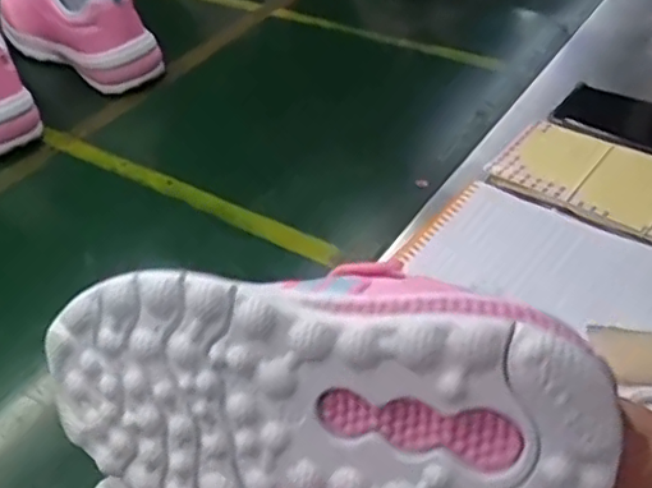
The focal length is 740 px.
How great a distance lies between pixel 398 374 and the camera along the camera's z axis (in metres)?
0.223

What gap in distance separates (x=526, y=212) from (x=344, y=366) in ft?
1.343

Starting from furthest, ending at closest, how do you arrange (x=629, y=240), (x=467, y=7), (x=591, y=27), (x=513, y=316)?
(x=467, y=7) > (x=591, y=27) > (x=629, y=240) > (x=513, y=316)

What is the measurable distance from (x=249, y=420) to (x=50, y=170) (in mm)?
539

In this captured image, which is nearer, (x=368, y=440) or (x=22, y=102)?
(x=368, y=440)

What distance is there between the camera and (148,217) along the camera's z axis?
649 mm

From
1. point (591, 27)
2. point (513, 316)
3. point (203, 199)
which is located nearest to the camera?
point (513, 316)

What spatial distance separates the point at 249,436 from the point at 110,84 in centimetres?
65.6

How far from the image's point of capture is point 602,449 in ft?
0.703

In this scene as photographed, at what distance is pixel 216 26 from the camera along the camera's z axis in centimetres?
118.1

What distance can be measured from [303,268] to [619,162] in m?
0.294

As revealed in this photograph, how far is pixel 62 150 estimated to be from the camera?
74.6 cm

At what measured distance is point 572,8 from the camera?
41.95 inches

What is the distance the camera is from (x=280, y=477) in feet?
0.802

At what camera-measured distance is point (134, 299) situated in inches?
9.67

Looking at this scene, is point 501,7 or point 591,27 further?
point 501,7

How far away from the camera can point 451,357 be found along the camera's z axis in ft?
0.706

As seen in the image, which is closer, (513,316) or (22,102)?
(513,316)

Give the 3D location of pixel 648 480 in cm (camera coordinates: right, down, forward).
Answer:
(11.9, 8.8, 28.6)

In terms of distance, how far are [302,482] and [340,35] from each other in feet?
2.459

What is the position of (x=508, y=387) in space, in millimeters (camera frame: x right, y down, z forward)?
(51, 41, 215)

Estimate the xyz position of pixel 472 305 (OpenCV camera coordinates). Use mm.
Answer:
(43, 19, 225)

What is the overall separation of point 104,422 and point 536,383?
0.154 meters
